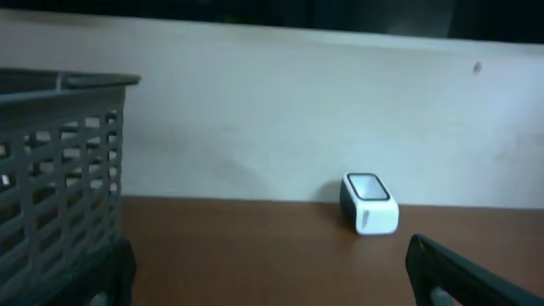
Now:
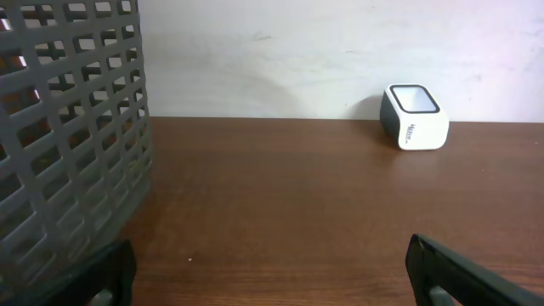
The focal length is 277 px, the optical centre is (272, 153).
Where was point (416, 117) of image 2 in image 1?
[370, 204]
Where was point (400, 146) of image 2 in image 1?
[358, 231]
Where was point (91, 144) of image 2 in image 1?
[63, 244]
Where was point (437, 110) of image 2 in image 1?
[387, 197]
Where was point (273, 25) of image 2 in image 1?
[244, 118]
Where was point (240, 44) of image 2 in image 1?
[214, 133]
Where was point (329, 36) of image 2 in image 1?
[293, 130]
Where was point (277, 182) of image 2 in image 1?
[241, 269]
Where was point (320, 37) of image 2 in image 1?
[284, 130]
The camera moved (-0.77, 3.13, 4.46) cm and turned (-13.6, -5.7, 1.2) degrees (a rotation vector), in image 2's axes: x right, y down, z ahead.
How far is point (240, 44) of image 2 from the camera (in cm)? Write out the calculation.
Match in image 1: (214, 133)
Lens distortion: small
Without the rotation = (214, 133) rotated by (13.6, 5.7, -1.2) degrees = (239, 66)
Shift in y = 66 - 44 = 22 px
Pixels from centre = 66 - 153 = -87 px
Depth = (focal length * move down - pixels from centre * move ahead) / shift = (277 * 3.13 - (-87) * 4.46) / 22 = (867.01 - (-388.02)) / 22 = 1255.03 / 22 = 57.0 cm
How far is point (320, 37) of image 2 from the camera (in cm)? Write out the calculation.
Match in image 1: (284, 130)
Lens distortion: small
Without the rotation = (284, 130) rotated by (13.6, 5.7, -1.2) degrees = (312, 60)
Shift in y = 60 - 37 = 23 px
Pixels from centre = 60 - 153 = -93 px
Depth = (focal length * move down - pixels from centre * move ahead) / shift = (277 * 3.13 - (-93) * 4.46) / 23 = (867.01 - (-414.78)) / 23 = 1281.79 / 23 = 55.7 cm
